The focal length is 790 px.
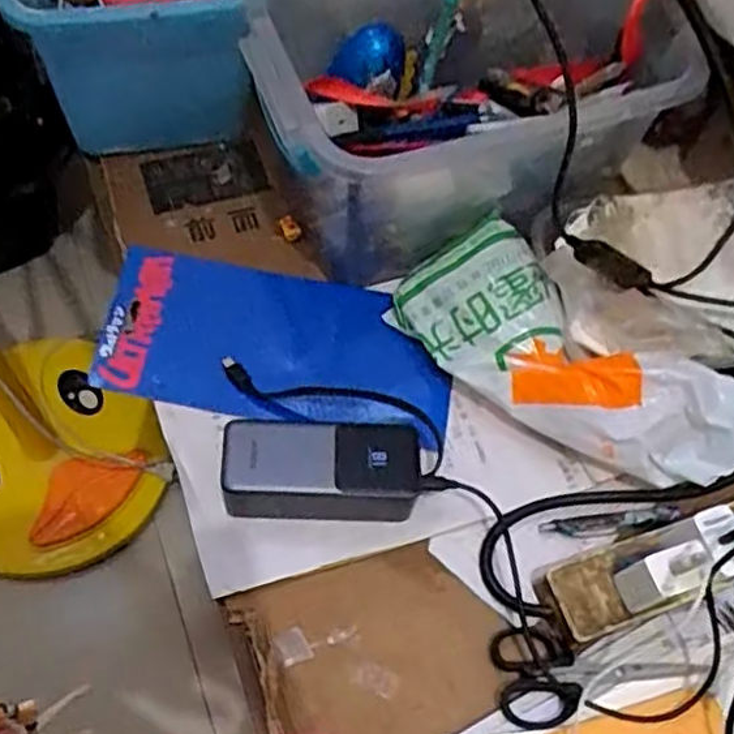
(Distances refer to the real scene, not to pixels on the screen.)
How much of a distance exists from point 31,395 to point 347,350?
1.860ft

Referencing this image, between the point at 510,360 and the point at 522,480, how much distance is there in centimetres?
8.5

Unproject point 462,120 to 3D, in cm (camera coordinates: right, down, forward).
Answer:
(6.3, -16.3, 56.8)

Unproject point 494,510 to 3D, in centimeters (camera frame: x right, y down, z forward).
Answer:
(8.7, 10.0, 54.6)

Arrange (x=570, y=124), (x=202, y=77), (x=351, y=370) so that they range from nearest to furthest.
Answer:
1. (x=570, y=124)
2. (x=351, y=370)
3. (x=202, y=77)

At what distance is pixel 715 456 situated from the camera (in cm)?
54.8

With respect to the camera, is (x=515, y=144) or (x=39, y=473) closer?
(x=515, y=144)

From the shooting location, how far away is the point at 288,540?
525 mm

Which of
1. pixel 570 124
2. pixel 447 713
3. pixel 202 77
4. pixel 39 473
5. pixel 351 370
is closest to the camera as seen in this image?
pixel 447 713

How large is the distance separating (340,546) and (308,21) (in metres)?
0.40

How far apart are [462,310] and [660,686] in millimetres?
281

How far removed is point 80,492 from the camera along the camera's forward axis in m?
0.92

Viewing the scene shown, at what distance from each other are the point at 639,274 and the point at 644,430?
108 millimetres

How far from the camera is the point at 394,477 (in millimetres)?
513

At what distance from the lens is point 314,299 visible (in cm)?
61.6

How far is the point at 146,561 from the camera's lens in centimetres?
89.3

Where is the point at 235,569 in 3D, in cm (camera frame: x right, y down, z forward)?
(-8.7, 13.4, 50.8)

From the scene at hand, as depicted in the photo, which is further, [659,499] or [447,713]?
[659,499]

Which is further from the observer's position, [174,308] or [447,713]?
[174,308]

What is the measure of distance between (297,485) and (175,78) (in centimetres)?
36.5

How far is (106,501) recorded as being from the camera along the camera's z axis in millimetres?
916

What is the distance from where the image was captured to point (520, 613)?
0.51 metres

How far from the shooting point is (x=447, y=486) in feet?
1.75
